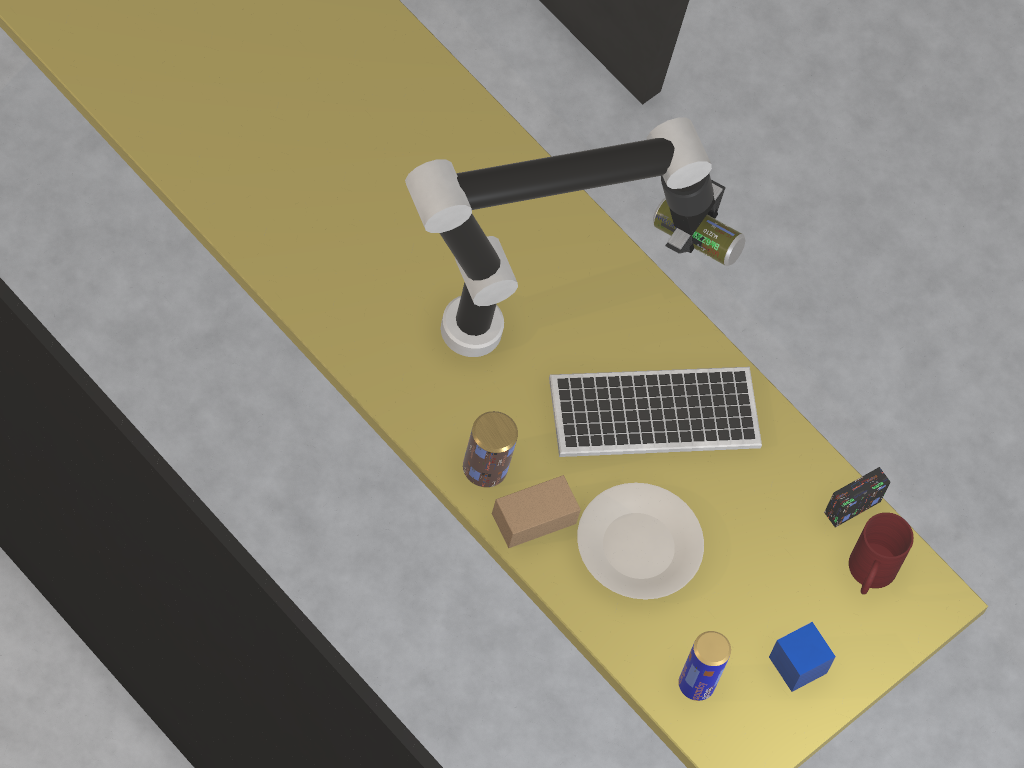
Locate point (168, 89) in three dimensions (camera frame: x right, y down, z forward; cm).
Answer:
(-51.9, -44.5, 567.6)

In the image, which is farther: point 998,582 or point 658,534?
point 998,582

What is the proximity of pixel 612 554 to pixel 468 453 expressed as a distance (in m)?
0.254

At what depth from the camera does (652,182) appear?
647.5cm

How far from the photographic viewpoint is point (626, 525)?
5.434 meters

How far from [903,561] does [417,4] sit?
5.466 ft

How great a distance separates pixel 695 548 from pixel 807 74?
1456 millimetres

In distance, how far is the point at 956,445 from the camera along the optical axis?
631.5 cm

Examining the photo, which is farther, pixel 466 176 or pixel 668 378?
pixel 668 378

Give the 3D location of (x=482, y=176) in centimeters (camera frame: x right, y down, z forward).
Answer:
(-4.0, -28.3, 513.7)

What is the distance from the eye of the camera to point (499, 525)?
5402mm

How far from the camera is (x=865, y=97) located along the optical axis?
21.693ft

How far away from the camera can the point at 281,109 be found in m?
5.685

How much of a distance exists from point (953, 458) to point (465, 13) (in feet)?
3.816

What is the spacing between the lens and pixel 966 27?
22.010 ft

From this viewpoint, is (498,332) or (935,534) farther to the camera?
(935,534)

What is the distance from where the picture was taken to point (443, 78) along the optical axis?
5748mm
